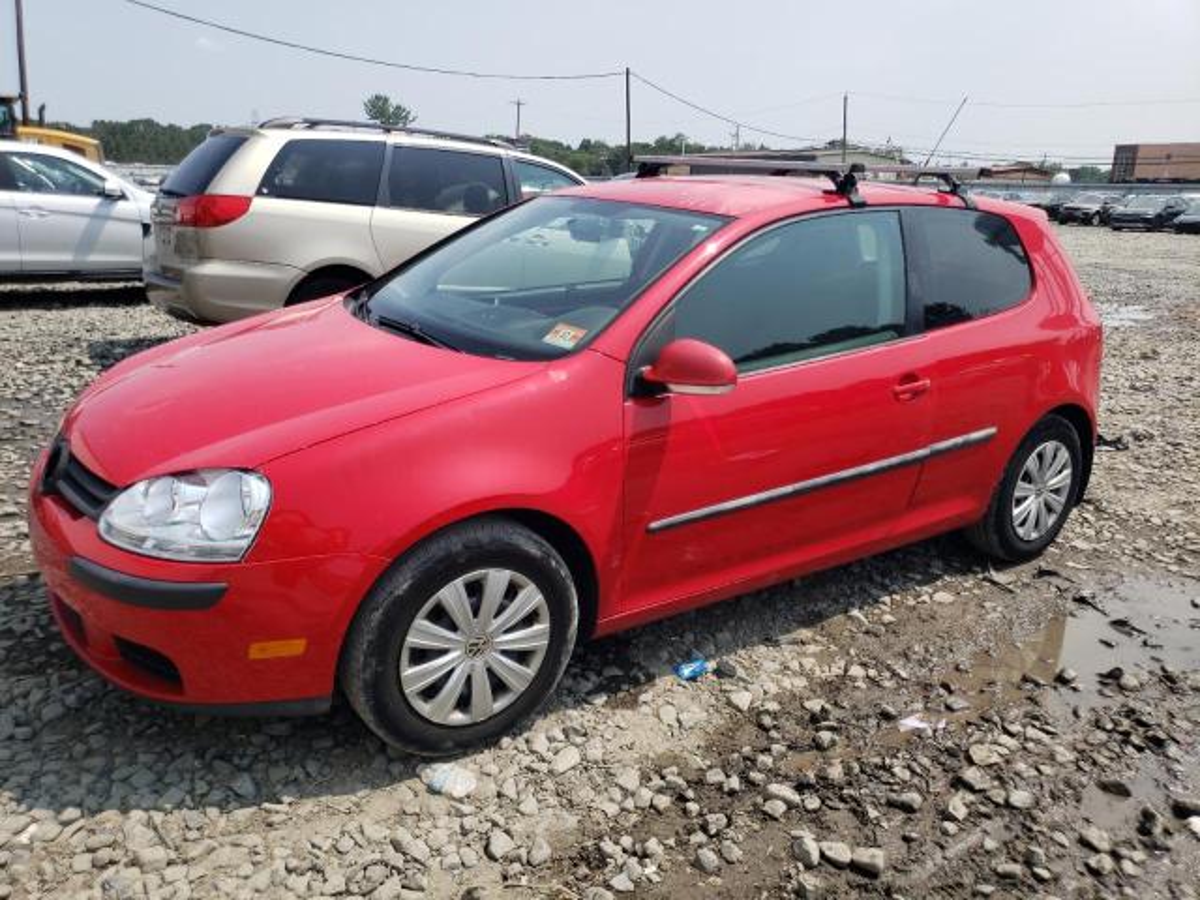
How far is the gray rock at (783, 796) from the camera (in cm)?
278.1
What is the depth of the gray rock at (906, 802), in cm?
278.1
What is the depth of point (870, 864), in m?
2.540
